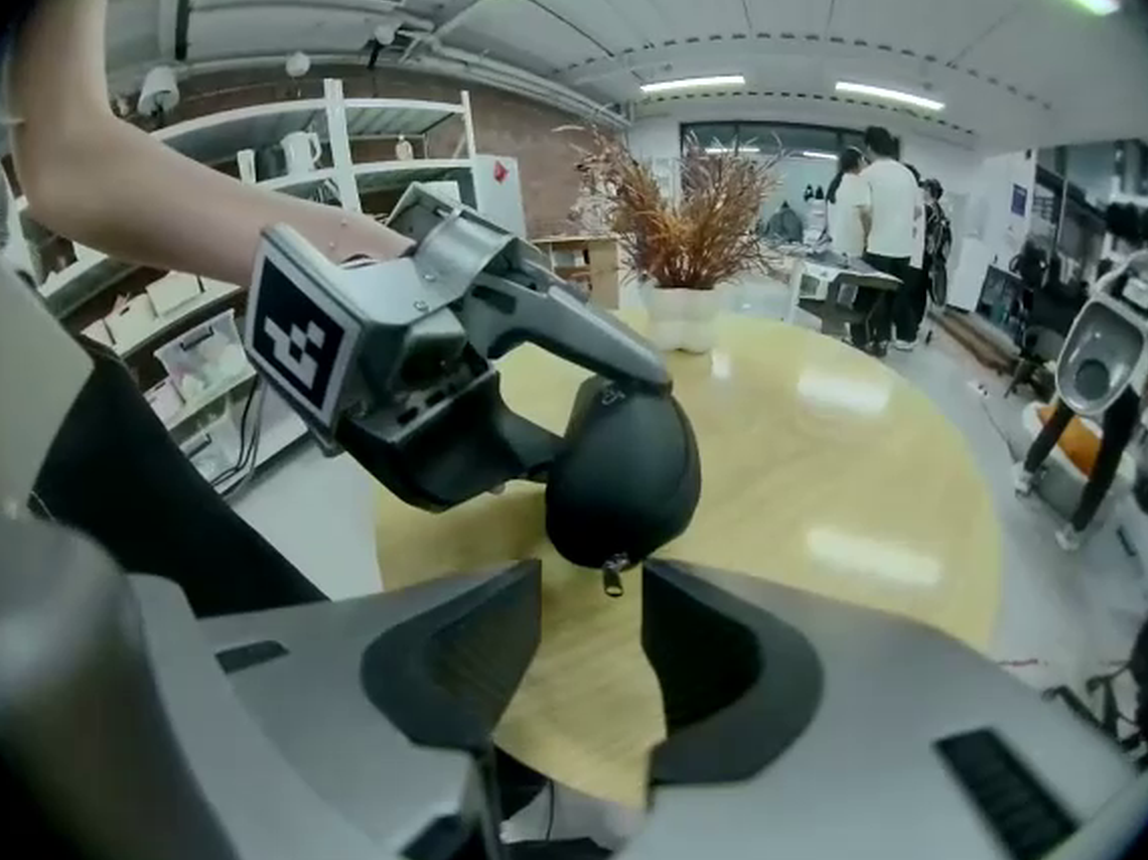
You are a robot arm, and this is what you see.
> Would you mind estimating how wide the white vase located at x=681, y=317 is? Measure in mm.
77 millimetres
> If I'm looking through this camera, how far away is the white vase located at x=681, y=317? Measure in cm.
34 centimetres
